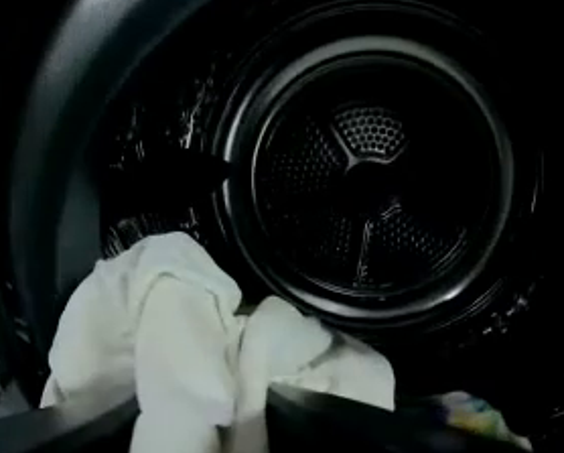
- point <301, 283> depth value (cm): 58.0
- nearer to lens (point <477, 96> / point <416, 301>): point <477, 96>
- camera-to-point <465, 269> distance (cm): 50.3
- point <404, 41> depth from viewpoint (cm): 43.7
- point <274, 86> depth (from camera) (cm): 49.5
